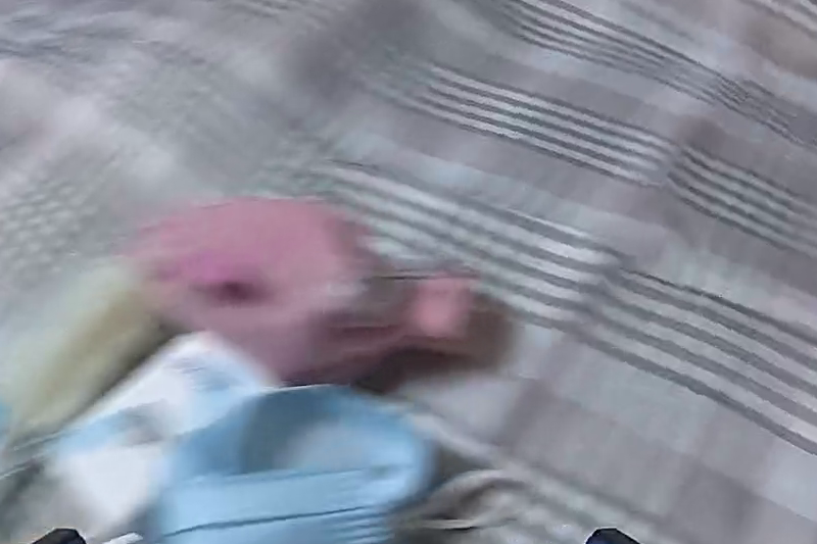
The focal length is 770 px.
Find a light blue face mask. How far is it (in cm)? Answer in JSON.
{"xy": [280, 504], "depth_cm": 19.5}
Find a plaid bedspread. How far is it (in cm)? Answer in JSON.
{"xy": [773, 136], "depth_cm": 32.9}
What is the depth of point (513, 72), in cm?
38.1
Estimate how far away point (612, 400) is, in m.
0.246
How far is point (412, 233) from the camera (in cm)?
31.6
